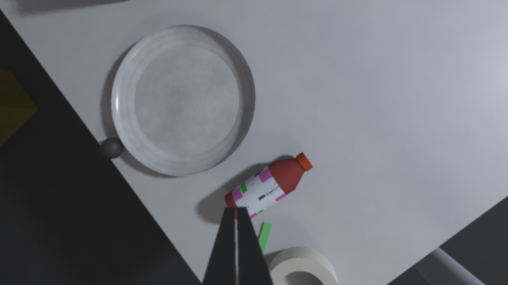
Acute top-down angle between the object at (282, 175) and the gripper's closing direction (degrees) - 34 degrees
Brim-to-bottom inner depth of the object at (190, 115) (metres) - 0.023 m
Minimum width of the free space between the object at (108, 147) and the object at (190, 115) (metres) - 0.009 m
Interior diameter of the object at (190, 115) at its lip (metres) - 0.267 m
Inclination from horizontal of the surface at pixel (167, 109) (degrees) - 0 degrees
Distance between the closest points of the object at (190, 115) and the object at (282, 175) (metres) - 0.046 m
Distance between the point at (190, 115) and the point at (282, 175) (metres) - 0.201 m
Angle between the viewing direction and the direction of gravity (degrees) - 8 degrees
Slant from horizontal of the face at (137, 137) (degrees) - 24 degrees
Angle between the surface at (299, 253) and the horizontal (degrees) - 90 degrees
